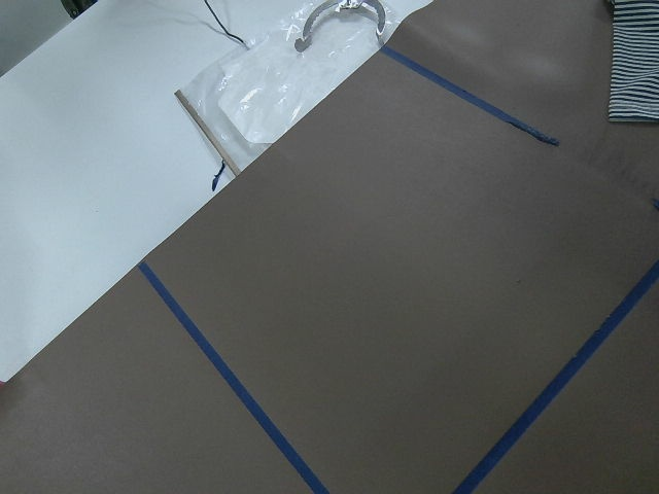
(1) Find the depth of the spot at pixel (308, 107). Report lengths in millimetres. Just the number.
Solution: 731
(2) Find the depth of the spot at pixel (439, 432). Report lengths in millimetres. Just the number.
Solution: 408
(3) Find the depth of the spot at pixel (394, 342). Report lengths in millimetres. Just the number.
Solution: 450
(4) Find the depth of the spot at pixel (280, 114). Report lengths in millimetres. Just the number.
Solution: 737
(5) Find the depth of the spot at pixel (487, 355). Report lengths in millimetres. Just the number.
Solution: 426
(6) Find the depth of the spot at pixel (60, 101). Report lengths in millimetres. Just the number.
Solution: 878
